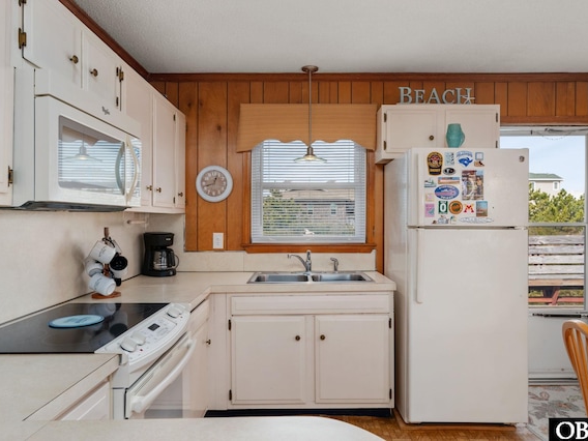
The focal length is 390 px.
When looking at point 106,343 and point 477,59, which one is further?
point 477,59

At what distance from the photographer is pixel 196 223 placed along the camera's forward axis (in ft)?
10.1

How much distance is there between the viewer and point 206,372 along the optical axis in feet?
7.92

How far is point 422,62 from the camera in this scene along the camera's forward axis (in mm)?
2799

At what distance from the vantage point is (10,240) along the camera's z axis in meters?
1.63

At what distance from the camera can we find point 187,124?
3.09m

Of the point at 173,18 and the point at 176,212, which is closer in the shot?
the point at 173,18

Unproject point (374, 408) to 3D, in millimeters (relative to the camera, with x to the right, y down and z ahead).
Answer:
(526, 1233, 2555)

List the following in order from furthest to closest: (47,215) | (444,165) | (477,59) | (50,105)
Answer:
(477,59) → (444,165) → (47,215) → (50,105)

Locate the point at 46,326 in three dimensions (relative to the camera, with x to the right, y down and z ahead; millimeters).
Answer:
(-966, 414, 1521)

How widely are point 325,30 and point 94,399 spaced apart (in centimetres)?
217

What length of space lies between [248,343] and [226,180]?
1.27m

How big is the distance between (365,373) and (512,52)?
2349mm

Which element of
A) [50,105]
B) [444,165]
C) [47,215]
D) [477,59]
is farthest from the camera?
[477,59]

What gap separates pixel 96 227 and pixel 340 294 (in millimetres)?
1542

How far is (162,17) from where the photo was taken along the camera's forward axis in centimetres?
218

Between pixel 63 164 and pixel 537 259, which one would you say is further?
pixel 537 259

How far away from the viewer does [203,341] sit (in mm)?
2312

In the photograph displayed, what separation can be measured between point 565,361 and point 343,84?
2804mm

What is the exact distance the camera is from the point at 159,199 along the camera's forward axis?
2.51m

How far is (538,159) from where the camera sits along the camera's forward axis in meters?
3.14

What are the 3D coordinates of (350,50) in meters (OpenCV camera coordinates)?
(0.37, -1.13, 2.59)

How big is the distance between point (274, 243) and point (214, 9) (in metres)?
1.66
